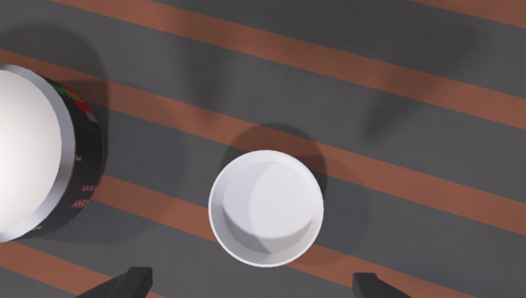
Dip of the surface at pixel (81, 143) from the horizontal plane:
90 degrees
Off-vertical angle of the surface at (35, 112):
90 degrees
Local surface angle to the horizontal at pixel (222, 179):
76 degrees
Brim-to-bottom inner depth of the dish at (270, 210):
1.2 centimetres
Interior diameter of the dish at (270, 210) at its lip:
5.1 centimetres
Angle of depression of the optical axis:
81 degrees
